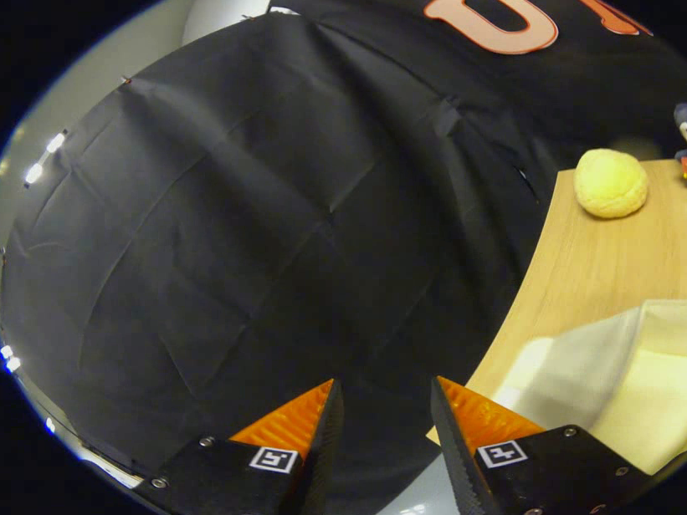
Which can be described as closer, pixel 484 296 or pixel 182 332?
pixel 182 332

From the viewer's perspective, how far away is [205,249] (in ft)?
2.29

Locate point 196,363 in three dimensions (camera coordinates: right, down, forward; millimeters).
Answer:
(-451, 347, 676)

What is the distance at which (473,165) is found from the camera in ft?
2.67

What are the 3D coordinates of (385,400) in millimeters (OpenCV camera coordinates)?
(130, 569, 822)

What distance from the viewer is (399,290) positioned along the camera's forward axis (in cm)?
84.7

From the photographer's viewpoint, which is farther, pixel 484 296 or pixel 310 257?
pixel 484 296

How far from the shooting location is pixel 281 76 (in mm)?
718

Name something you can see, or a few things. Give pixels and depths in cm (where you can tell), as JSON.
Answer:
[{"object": "black cloth wall", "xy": [255, 234], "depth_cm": 73.6}, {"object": "yellow round plush", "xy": [611, 182]}, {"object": "wooden table", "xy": [615, 267], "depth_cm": 31.6}, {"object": "storage box", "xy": [674, 368]}]

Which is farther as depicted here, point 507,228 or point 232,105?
point 507,228

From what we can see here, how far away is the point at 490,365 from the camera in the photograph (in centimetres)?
44.5

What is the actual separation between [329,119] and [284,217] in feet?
1.27

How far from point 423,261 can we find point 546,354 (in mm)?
551

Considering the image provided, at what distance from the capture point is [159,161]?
2.102 feet

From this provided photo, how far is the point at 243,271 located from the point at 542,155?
1083mm

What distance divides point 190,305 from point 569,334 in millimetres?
889

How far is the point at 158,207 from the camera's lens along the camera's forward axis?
2.136 feet

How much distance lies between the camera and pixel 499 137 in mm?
746
